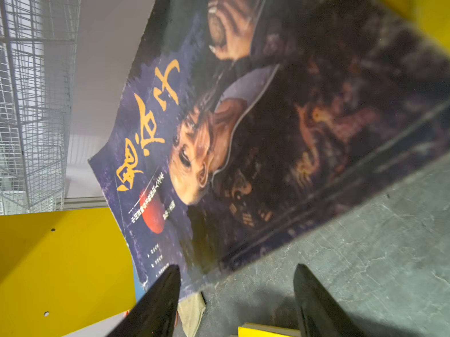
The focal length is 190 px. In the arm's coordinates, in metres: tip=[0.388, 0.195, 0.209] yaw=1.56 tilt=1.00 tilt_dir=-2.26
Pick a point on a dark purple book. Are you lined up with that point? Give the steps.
Dark purple book: pixel (226, 148)
Going straight down, the gripper lands at: (234, 275)
Error right in the picture: about 0.009 m (measured parallel to the ground, though from here the point appears left of the landing spot)
Error up in the picture: about 0.056 m
Picture right, in the arm's axes = (cos(yaw), sin(yaw)) = (cos(1.56), sin(1.56)) = (0.011, 1.000)
Picture up, in the arm's axes = (-sin(yaw), cos(yaw)) = (-1.000, 0.011)
Move = error right * picture right + error up * picture up = 0.009 * (0.011, 1.000) + 0.056 * (-1.000, 0.011) = (-0.056, 0.010) m
Target = tip + move = (0.388, 0.195) + (-0.056, 0.010) = (0.332, 0.205) m
Distance to move = sqrt((-0.056)^2 + 0.010^2) = 0.057 m
Lined up (within 0.02 m)? 0.057 >= 0.02, so no
